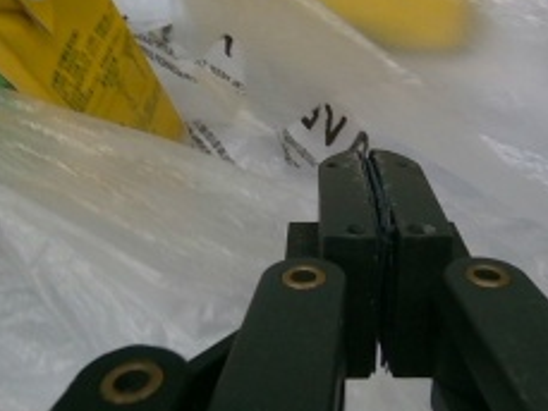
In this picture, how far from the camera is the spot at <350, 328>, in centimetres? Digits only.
8.0
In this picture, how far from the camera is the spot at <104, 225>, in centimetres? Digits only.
14.2
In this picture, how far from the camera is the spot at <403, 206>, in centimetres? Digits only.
8.4
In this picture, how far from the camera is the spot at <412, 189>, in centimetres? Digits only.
8.9
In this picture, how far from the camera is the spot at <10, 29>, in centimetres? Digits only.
12.4
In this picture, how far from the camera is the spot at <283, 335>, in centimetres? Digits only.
6.2
